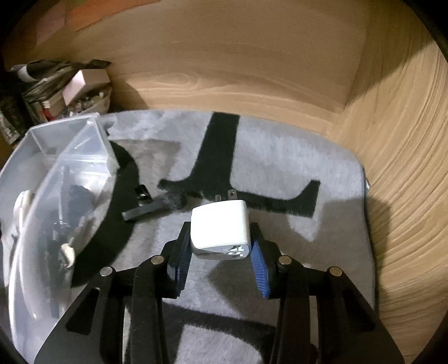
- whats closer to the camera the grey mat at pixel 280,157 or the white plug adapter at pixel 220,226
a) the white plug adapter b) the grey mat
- a
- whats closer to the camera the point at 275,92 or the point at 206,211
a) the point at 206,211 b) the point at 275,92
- a
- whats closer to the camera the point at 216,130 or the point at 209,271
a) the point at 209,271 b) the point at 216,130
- a
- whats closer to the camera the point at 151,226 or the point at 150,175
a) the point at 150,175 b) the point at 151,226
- b
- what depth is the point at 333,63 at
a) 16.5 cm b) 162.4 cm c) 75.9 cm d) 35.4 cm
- a
